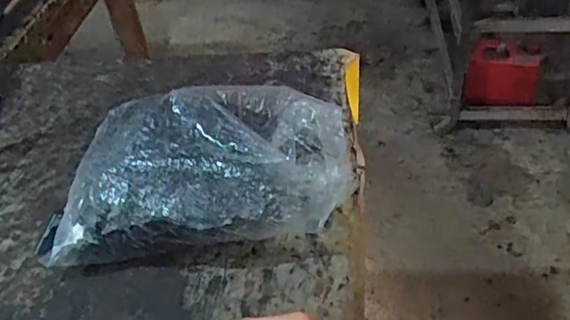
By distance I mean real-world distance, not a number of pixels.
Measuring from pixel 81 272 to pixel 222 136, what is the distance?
0.19 meters

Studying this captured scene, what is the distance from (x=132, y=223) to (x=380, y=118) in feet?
4.91

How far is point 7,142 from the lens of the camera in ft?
2.33

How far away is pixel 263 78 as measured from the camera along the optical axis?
77.2 cm

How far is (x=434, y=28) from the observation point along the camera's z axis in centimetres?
210.1

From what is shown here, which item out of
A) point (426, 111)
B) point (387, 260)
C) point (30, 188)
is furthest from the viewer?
point (426, 111)

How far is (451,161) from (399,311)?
0.61 metres

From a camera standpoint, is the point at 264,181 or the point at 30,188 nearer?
the point at 264,181

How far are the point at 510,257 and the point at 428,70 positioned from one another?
2.498ft

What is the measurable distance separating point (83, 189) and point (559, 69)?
208.9 centimetres

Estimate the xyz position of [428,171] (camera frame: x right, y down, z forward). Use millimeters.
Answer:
(456, 38, 1768)

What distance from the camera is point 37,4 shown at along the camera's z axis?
1.04 m

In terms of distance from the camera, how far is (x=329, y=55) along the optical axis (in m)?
0.77

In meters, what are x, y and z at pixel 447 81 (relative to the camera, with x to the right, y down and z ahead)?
(0.556, -0.268, 1.910)

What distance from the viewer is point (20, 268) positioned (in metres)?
0.56

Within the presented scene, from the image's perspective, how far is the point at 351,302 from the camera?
1.646 ft

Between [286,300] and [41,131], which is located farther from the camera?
[41,131]

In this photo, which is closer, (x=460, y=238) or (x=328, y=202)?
(x=328, y=202)

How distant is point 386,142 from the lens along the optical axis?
1836 mm

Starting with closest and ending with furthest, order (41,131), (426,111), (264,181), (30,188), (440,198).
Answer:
(264,181) → (30,188) → (41,131) → (440,198) → (426,111)

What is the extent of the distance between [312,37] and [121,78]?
1610 mm

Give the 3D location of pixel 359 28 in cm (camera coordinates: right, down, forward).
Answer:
(29.5, -52.1, 220.9)

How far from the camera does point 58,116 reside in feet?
2.44
